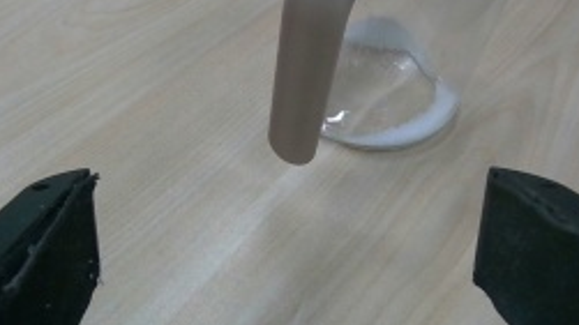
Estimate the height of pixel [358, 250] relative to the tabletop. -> 0.0 in
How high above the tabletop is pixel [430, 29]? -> 2.2 in
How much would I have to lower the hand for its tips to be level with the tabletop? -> 2.5 in
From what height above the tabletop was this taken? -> 6.2 in
